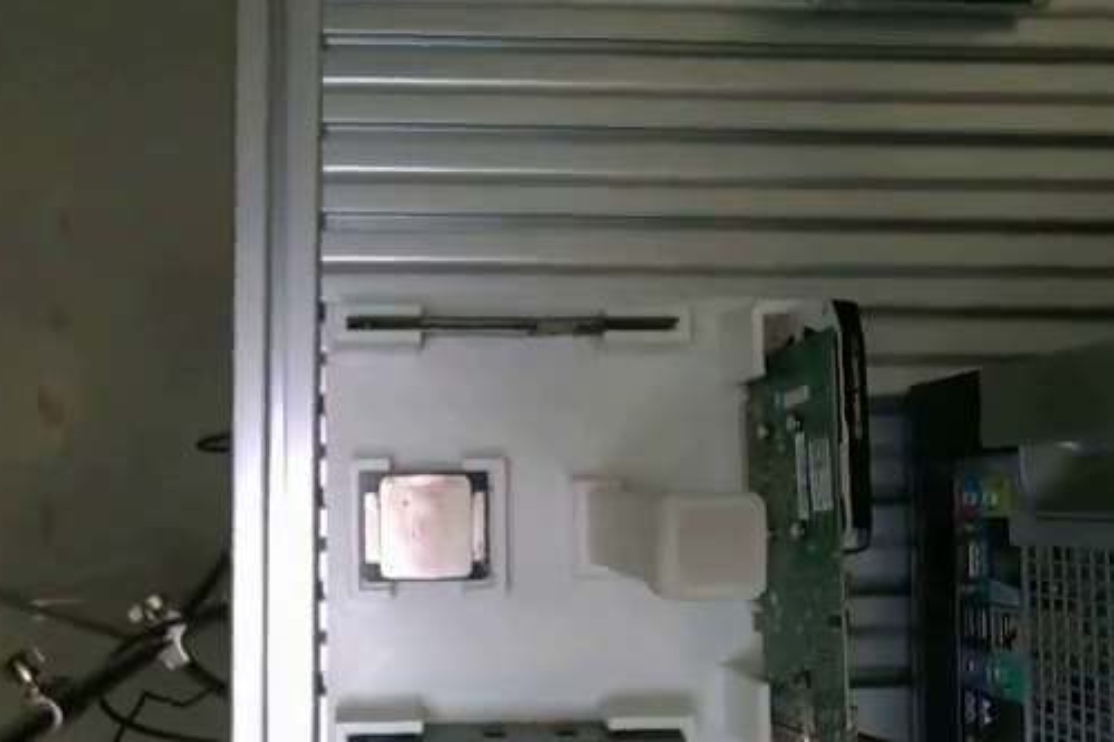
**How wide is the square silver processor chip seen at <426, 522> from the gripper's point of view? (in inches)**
My estimate is 1.9in.

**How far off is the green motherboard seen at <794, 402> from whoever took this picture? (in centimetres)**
Estimated at 32.8cm.

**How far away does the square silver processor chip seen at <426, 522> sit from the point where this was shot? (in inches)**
Roughly 14.0in.

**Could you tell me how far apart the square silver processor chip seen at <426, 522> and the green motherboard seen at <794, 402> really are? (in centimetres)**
That's roughly 14.8cm.

